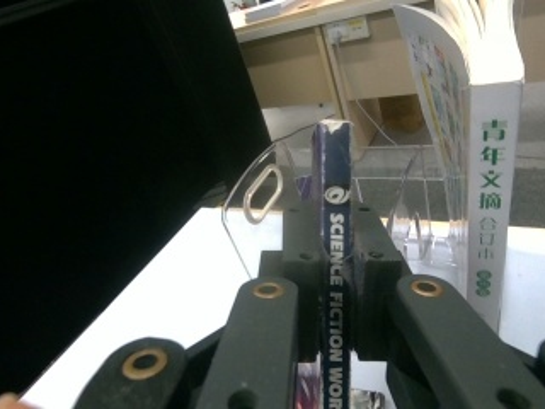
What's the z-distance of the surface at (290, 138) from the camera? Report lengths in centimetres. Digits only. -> 229.3
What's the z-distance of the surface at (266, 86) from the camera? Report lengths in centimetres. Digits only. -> 183.7
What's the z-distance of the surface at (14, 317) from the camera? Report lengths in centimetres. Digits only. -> 115.3
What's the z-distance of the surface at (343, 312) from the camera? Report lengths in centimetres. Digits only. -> 8.4
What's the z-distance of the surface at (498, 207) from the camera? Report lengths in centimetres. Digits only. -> 15.7
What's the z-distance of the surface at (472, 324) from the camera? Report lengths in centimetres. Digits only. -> 5.9
